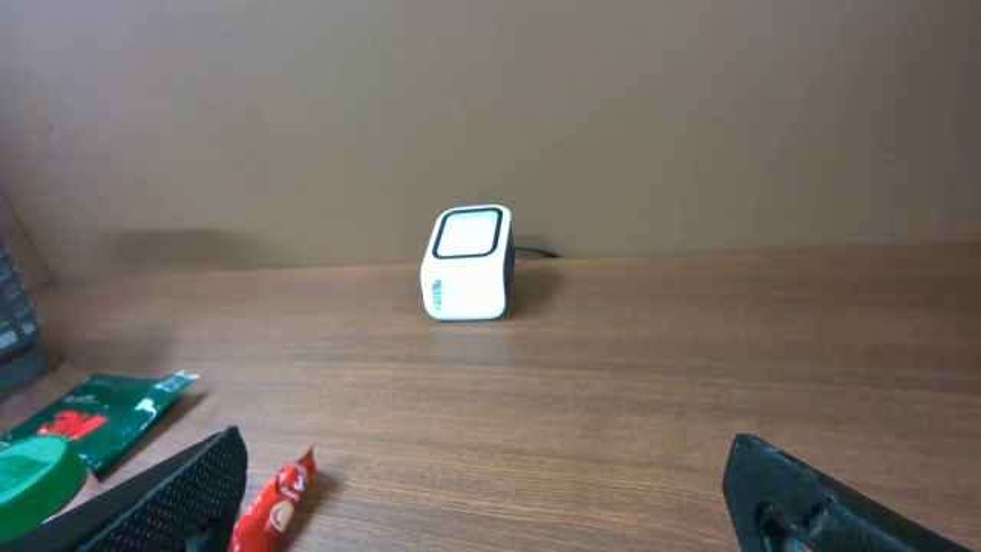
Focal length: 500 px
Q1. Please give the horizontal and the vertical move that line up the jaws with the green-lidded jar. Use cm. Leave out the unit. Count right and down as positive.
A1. [-25.4, +14.7]

